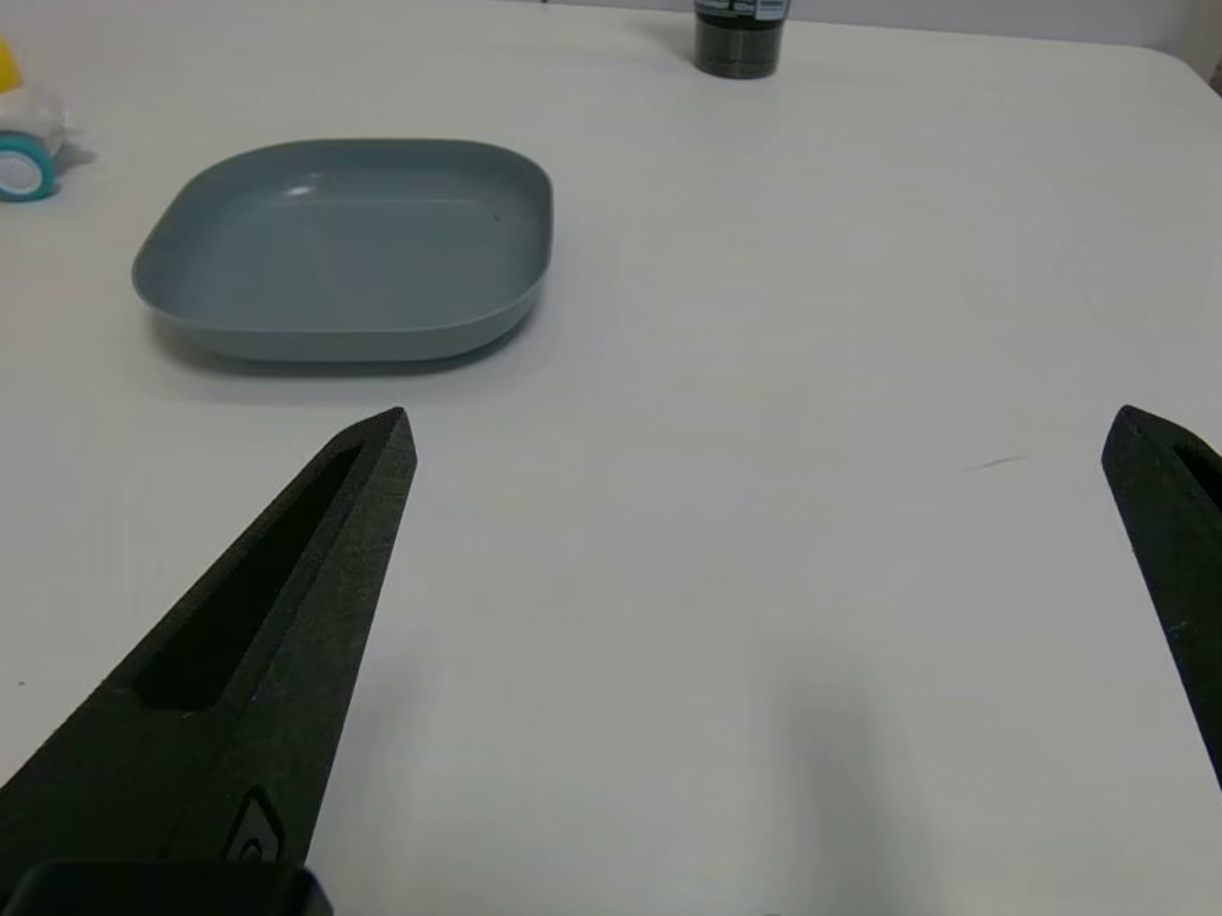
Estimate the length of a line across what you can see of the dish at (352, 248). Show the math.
True span ~ 13.6 cm
Edge pixels: (139, 251), (551, 251)
Span in pixels = 551 - 139 = 412 px
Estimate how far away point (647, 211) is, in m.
0.377
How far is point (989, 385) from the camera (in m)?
0.301
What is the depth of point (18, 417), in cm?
26.8
